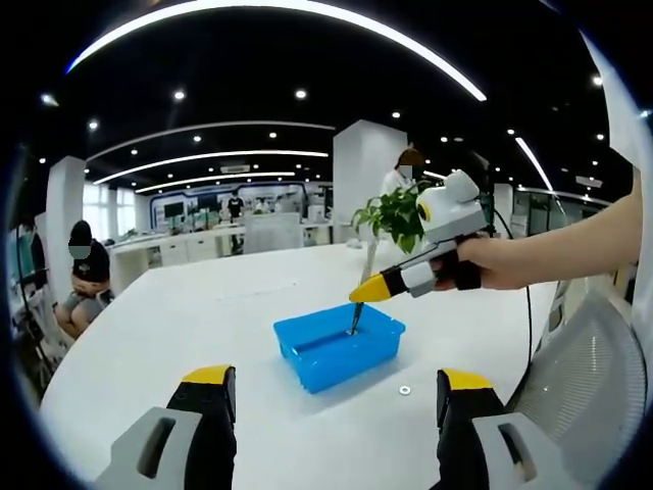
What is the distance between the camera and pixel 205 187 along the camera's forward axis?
4170mm

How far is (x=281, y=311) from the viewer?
0.464m

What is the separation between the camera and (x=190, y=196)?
161.36 inches

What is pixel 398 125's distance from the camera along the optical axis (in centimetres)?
308.9

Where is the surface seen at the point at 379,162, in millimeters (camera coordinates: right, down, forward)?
(643, -1617, 3055)

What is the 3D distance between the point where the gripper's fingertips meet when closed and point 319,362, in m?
0.125

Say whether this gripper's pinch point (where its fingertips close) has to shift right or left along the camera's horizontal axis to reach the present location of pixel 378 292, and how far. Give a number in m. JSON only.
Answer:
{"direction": "right", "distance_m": 0.040}

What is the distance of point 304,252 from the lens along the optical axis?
3.634 feet

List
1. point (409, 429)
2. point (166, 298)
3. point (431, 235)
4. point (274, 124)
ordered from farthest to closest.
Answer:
point (274, 124) → point (166, 298) → point (431, 235) → point (409, 429)

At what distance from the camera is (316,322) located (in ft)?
1.125

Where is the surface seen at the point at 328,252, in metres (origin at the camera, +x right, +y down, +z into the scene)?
(-0.049, -0.069, 1.079)

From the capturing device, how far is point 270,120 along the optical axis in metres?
2.947

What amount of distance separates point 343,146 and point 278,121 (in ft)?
4.094

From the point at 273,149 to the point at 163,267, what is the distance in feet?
13.834

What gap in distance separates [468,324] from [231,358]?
45.6 centimetres

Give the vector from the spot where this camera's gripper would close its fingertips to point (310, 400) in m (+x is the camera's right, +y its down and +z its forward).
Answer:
(-0.037, 0.107, 0.112)

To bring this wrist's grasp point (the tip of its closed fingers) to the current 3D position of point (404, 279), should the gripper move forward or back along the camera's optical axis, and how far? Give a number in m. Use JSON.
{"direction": "forward", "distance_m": 0.101}

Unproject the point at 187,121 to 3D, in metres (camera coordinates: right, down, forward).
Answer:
(-2.362, -2.266, 2.178)

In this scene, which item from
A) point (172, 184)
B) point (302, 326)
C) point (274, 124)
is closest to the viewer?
point (302, 326)

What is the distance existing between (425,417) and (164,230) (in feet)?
18.897

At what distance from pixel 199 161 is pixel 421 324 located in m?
5.405

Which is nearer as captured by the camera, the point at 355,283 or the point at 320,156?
the point at 355,283

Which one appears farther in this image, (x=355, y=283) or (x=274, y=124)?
(x=274, y=124)

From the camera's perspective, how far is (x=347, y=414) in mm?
206

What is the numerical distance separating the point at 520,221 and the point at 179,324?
6.546 m

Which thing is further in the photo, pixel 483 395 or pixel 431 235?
pixel 431 235

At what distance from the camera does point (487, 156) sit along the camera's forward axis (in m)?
3.405
